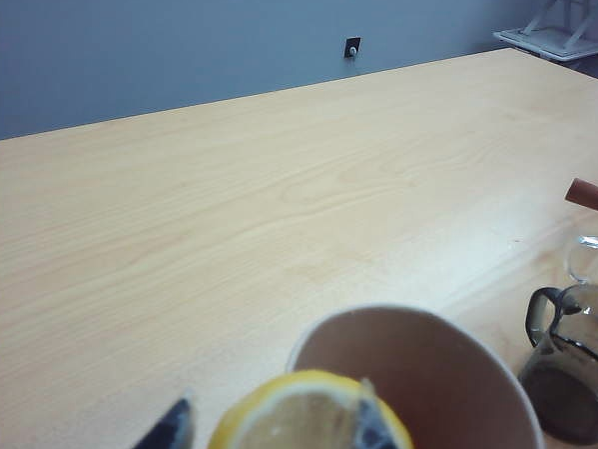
What left-right and up-down translation of the end effector aligns it with the lemon slice, leaving depth alone?
Answer:
4 mm to the right and 13 mm down
How far forward along the gripper's pointing direction does the cup at <572, 377> sit relative to the gripper's fingertips?
Answer:
94 mm
How far do I need to slide sideways to line up with the cup at <572, 377>?
Answer:
131 mm to the right
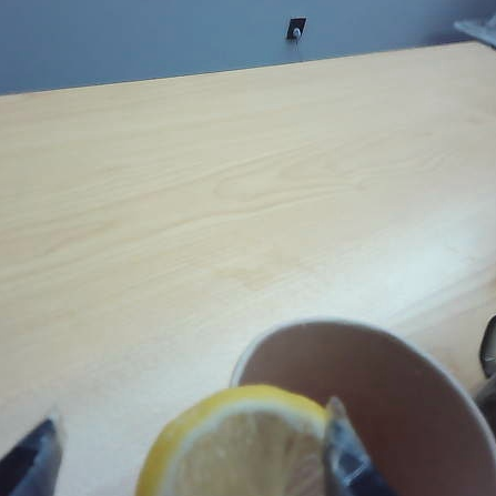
What left-right and up-down translation of the end effector aligns it with the lemon slice, leaving depth alone?
Answer:
11 mm to the right and 13 mm down
How far forward along the gripper's pointing direction does the lemon slice sit relative to the gripper's fingertips?
Answer:
10 mm
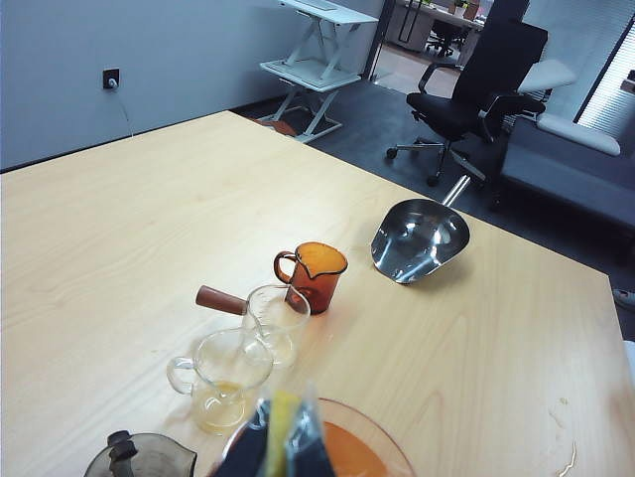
How far forward along the gripper's pointing direction does the cup at <318, 268> sit relative to the gripper's fingertips?
Answer:
335 mm
